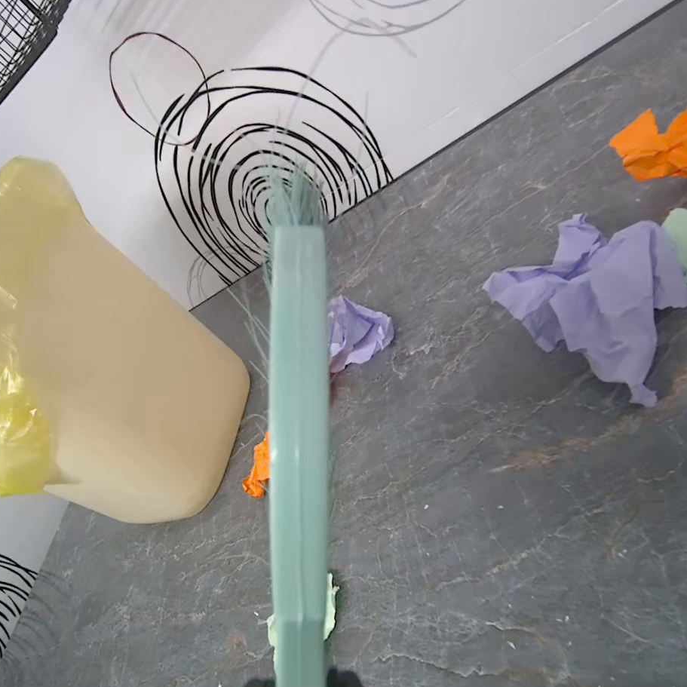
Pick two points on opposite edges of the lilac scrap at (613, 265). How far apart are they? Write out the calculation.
Real size ≈ 7.2 cm
Opposite edges: (567, 346), (639, 222)
Apparent size = √((639 - 567)² + (346 - 222)²) = 143 px
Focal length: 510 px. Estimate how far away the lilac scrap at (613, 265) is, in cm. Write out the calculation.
Depth = focal length · real size / apparent size = 510 · 7.2 / 143 = 25.7 cm
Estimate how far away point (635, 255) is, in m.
0.260
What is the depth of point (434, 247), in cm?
42.7
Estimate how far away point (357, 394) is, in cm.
40.7
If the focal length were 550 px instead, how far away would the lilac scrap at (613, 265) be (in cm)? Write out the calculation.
Depth = focal length · real size / apparent size = 550 · 7.2 / 143 = 27.7 cm
